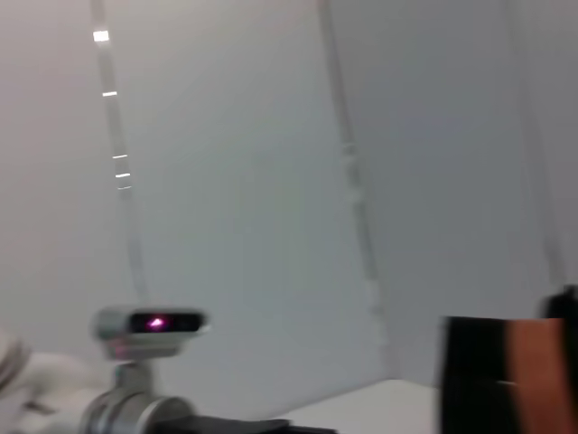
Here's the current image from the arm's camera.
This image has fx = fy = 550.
Say the depth of point 479,302.
=> From where the picture was taken, point 479,302 is about 76.3 cm away.
What's the distance from my viewpoint to point 564,222?
=> Point 564,222 is at a depth of 61.9 cm.
Between point 564,222 and point 408,202, how far is it?
=> A string stretched from point 408,202 to point 564,222 would measure 28.3 cm.
Taking 43 cm as the threshold, is point 68,74 beyond it from the camera? Answer yes or no.
=> Yes
At what distance from the camera does point 243,249 appear?
=> The camera's distance to point 243,249 comes out to 90.8 cm.
